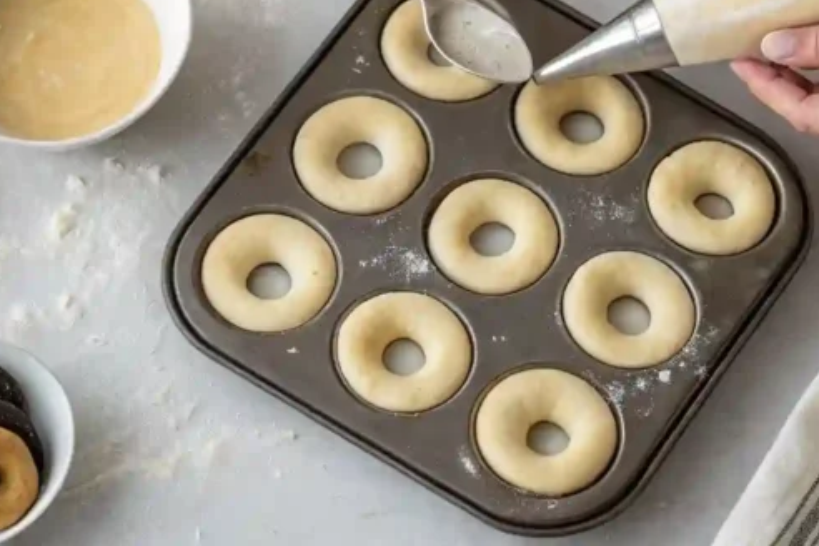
Edge to edge, the raw donut dough ring seen at x=556, y=410 spans 0.071 meters.
The donut baking pan seen at x=481, y=313 has a depth from the camera of 1.035 meters.
